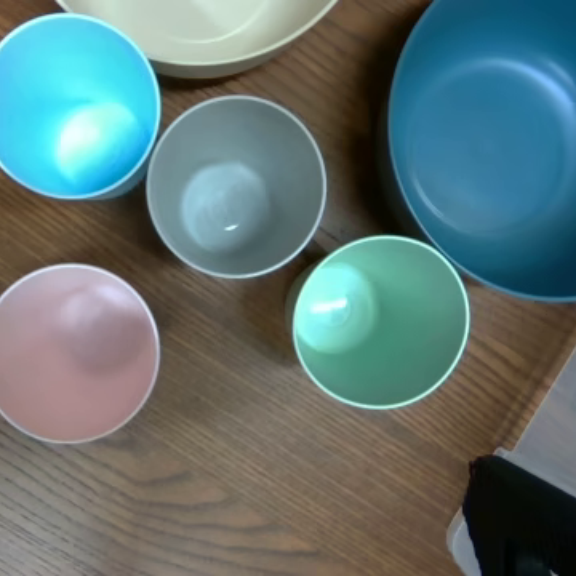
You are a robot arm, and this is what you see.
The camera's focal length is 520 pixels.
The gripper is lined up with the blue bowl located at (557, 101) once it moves 8 inches right and 2 inches up.
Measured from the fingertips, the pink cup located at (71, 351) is 8 inches away.
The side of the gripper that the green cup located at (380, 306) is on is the right.
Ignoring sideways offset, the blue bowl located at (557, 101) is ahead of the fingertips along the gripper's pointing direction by 10 inches.
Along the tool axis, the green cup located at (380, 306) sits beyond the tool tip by 8 inches.
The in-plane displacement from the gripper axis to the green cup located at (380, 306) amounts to 4 inches right and 3 inches down.
